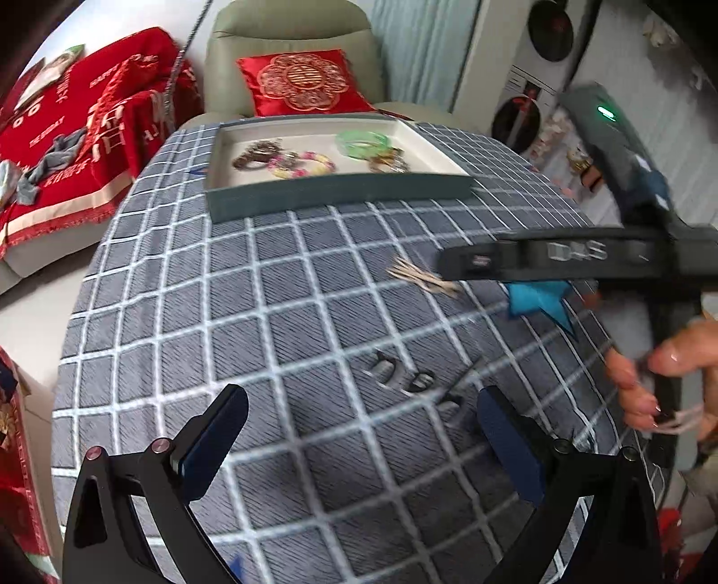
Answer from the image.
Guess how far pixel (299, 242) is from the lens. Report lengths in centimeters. 21.5 centimeters or so.
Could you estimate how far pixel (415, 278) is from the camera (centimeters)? Estimated at 21.0 centimeters.
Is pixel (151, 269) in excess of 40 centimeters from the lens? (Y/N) N
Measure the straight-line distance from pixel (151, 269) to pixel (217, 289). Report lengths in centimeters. Close to 7.3 centimeters.
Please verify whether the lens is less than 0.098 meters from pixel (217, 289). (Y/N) N
